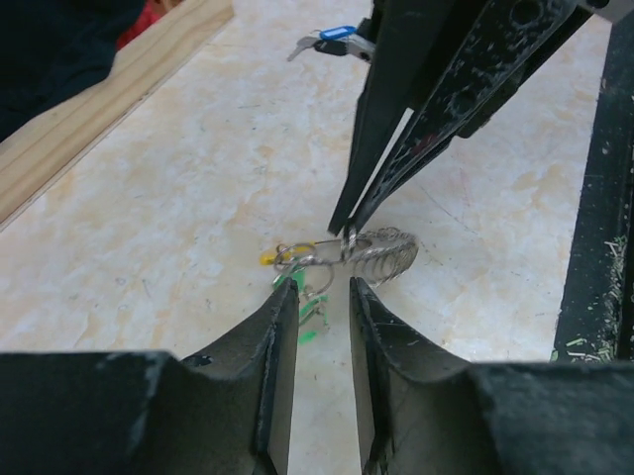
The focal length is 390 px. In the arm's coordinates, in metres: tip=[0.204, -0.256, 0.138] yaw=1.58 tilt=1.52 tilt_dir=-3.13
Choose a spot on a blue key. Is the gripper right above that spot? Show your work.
Blue key: at (333, 34)
Where the gripper would land: (354, 383)
Error right in the image ≈ -0.005 m
Error up in the image ≈ 0.419 m
Image right, in the arm's axes = (cos(yaw), sin(yaw)) = (cos(1.58), sin(1.58)) = (-0.009, 1.000)
Image up, in the arm's axes = (-sin(yaw), cos(yaw)) = (-1.000, -0.009)
Move = error right · image right + error up · image up = -0.005 · (-0.009, 1.000) + 0.419 · (-1.000, -0.009) = (-0.419, -0.009) m
Goal = tip + move = (0.204, -0.256) + (-0.419, -0.009) = (-0.215, -0.265) m
Distance to move = √((-0.419)² + (-0.009)²) = 0.419 m
Lined up (within 0.02 m)? 0.419 ≥ 0.02, so no
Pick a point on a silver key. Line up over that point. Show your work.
Silver key: at (307, 42)
Where the gripper would land: (354, 383)
Error right in the image ≈ -0.038 m
Error up in the image ≈ 0.414 m
Image right, in the arm's axes = (cos(yaw), sin(yaw)) = (cos(1.58), sin(1.58)) = (-0.009, 1.000)
Image up, in the arm's axes = (-sin(yaw), cos(yaw)) = (-1.000, -0.009)
Move = error right · image right + error up · image up = -0.038 · (-0.009, 1.000) + 0.414 · (-1.000, -0.009) = (-0.414, -0.042) m
Goal = tip + move = (0.204, -0.256) + (-0.414, -0.042) = (-0.210, -0.298) m
Distance to move = √((-0.414)² + (-0.042)²) = 0.416 m
Lined up before moving (within 0.02 m)? 0.416 ≥ 0.02, so no
